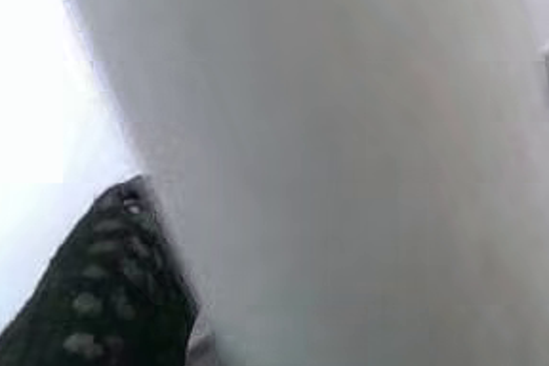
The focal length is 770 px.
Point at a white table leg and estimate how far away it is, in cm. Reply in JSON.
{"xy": [326, 172], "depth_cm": 5.3}
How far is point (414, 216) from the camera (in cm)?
5.4
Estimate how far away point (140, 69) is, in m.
0.055
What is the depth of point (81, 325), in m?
0.063
